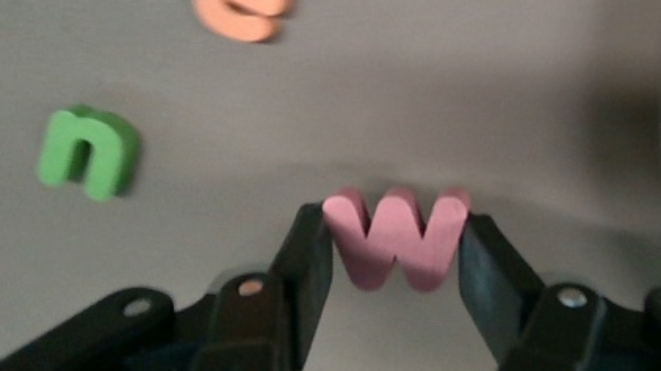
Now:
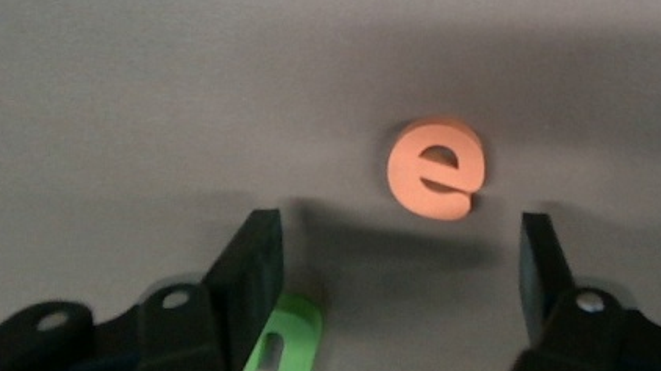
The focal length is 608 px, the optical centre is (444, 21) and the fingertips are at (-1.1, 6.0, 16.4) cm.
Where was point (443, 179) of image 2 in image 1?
[244, 3]
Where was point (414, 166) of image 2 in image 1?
out of view
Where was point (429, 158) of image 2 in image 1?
out of view
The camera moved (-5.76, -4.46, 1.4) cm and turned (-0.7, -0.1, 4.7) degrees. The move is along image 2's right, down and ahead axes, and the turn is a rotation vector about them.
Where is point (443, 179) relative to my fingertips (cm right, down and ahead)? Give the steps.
Match in image 1: (244, 3)
Lens distortion: small
Corrected for the turn = (244, 3) rotated by (0.7, 0.1, -4.7) degrees = (244, 12)
Shift in x = 244 - 443 = -199 px
Pixels from centre = 244 - 444 = -200 px
Depth = (focal length * move right - pixels from centre * move ahead) / shift = (608 * (-5.76) - (-200) * 1.4) / (-199) = (-3502.08 - (-280)) / (-199) = -3222.08 / (-199) = 16.2 cm
Right of the camera = (x - centre x) * depth / focal length = (443 - 444) * 16.2 / 608 = 0.0 cm
Down from the camera = (y - centre y) * depth / focal length = (179 - 21) * 16.2 / 608 = 4.2 cm
Offset = (right, down, depth) - fingertips = (0.0, 4.2, 16.2) - (-1.1, 6.0, 16.4) = (1.1, -1.8, -0.2) cm
Is that point where the fingertips would close? maybe
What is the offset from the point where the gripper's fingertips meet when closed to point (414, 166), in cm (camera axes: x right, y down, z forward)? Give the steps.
Match in image 1: out of view, so can't triangulate
Depth by eye: about 16.0 cm
Right of the camera = (x - centre x) * depth / focal length = (414 - 444) * 16.0 / 608 = -0.8 cm
Down from the camera = (y - centre y) * depth / focal length = (166 - 21) * 16.0 / 608 = 3.8 cm
Offset = (right, down, depth) - fingertips = (-0.8, 3.8, 16.0) - (-1.1, 6.0, 16.4) = (0.3, -2.2, -0.4) cm
Is that point where the fingertips would close? no
